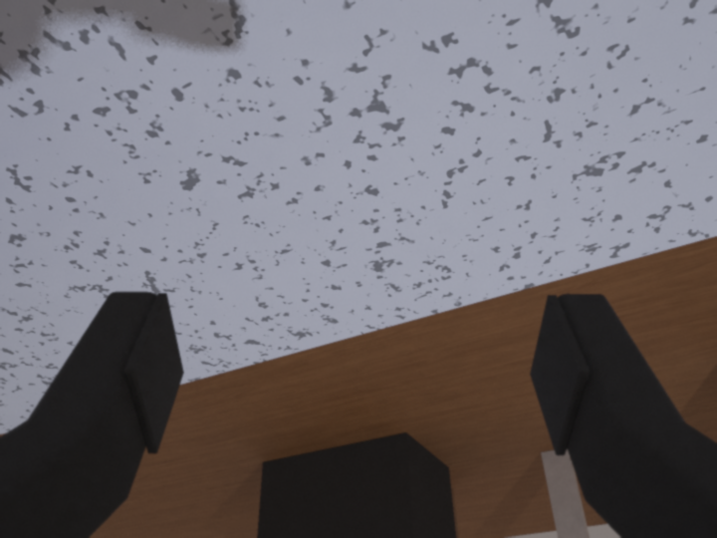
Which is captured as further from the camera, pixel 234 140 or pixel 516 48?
pixel 234 140

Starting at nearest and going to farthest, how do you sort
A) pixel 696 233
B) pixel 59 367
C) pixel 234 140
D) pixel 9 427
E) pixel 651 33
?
pixel 651 33, pixel 234 140, pixel 696 233, pixel 59 367, pixel 9 427

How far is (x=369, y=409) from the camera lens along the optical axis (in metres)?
2.48

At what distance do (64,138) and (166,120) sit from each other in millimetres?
52

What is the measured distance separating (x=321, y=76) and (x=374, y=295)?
0.562ft

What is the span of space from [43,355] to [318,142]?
0.971 feet

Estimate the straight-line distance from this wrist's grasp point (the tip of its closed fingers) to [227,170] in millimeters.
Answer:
211

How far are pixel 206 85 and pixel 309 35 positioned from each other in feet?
0.17

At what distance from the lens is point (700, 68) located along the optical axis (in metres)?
0.27

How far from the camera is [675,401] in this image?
96.81 inches

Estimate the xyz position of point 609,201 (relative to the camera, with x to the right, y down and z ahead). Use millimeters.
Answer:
(136, -36, 333)

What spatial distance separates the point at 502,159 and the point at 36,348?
35.6 cm

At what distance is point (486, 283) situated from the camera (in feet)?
1.29

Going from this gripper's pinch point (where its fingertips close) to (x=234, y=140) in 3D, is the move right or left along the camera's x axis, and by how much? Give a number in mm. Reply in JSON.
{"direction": "left", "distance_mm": 59}

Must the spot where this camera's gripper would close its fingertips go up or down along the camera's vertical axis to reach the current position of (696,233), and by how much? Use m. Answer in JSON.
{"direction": "up", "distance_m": 0.033}

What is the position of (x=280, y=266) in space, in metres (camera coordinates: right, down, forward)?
(-0.047, -0.002, 0.375)

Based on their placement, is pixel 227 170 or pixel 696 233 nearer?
pixel 227 170

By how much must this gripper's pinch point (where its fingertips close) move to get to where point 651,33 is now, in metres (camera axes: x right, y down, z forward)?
(0.120, -0.109, 0.133)

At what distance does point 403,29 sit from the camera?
0.815 feet

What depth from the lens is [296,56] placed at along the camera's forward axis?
25.7 centimetres

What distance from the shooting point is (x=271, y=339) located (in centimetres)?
44.5

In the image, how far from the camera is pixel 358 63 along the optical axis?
0.855ft

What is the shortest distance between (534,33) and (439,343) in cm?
184.2

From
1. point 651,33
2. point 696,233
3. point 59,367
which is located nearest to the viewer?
point 651,33

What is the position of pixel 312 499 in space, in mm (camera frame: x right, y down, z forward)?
(-203, 1010, 2704)

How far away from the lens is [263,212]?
13.21 inches
